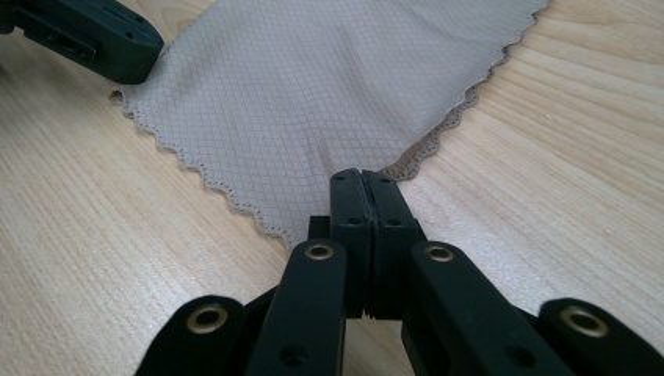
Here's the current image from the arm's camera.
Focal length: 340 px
The distance from the camera to point (519, 69) is 14.1 cm.
The Euclidean distance from point (66, 345) to the cloth at pixel (313, 86) measures 12.2 cm.
The distance from the camera to the cloth at pixel (313, 86) is 14.1 cm.
The distance from the camera to point (382, 226) is 7.5 cm.
